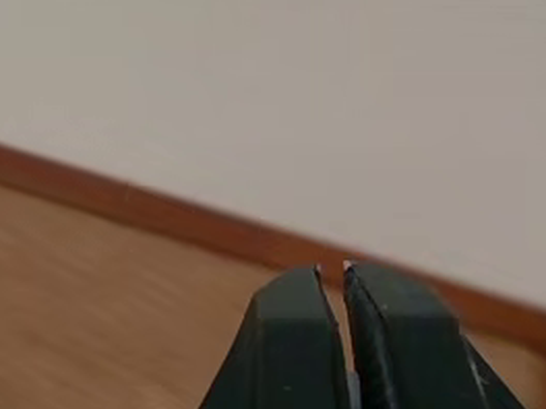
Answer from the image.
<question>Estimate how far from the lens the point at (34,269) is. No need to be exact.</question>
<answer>approximately 23 centimeters</answer>
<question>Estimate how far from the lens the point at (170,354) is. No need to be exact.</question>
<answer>approximately 22 centimeters</answer>
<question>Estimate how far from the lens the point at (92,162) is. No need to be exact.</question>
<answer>approximately 29 centimeters</answer>
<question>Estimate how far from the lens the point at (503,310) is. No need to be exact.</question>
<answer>approximately 25 centimeters</answer>
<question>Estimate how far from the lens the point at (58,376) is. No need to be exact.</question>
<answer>approximately 20 centimeters</answer>
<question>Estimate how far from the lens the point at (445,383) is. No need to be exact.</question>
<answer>approximately 7 centimeters</answer>
